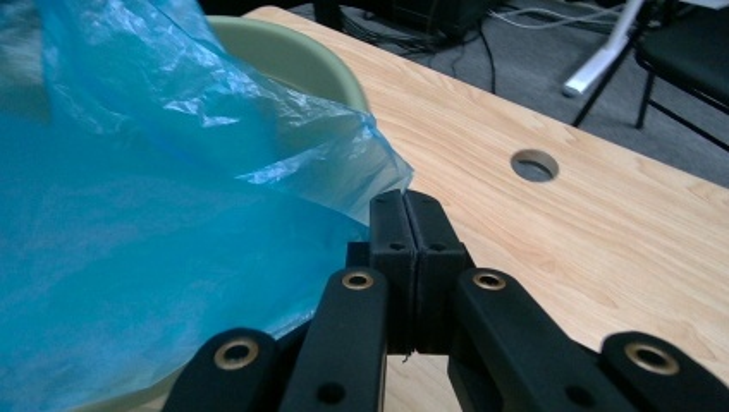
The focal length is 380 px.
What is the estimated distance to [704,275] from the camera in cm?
31.5

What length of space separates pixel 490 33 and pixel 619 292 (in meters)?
1.72

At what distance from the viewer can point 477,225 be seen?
1.171ft

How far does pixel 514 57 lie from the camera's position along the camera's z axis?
5.279 feet

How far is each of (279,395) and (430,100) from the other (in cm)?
46.3

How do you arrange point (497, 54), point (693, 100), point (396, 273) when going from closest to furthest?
point (396, 273) → point (693, 100) → point (497, 54)

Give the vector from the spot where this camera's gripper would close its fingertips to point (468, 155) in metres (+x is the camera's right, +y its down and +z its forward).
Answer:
(0.107, -0.062, 0.303)

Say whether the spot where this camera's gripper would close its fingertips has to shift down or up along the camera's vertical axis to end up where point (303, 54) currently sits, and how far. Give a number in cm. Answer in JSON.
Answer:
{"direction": "up", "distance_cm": 9.0}

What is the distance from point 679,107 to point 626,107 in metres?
0.16

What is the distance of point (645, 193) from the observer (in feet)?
1.22

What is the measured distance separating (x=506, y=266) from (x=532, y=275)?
0.02m

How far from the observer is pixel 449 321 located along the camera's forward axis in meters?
0.08

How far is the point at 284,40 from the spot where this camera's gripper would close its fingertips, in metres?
0.15

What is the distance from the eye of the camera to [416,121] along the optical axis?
17.92 inches

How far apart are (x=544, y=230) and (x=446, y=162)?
0.12 meters

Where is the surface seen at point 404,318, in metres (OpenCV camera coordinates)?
(0.009, 0.024, 0.079)

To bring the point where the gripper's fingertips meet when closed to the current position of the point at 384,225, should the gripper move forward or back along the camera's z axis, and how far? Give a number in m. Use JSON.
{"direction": "back", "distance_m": 0.024}

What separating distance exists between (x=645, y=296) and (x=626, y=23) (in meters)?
1.61

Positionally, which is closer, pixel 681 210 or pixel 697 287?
pixel 697 287

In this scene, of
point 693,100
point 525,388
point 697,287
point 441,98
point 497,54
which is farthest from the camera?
point 497,54

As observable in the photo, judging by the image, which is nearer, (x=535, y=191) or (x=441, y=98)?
(x=535, y=191)

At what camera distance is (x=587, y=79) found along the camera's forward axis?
143.3 centimetres

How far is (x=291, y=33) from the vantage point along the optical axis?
0.676 ft

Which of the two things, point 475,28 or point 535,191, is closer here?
point 535,191

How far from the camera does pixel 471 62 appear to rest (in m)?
1.60

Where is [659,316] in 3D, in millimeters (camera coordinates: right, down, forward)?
(235, 89, 295)

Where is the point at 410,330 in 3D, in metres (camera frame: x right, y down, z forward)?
(0.010, 0.027, 0.080)
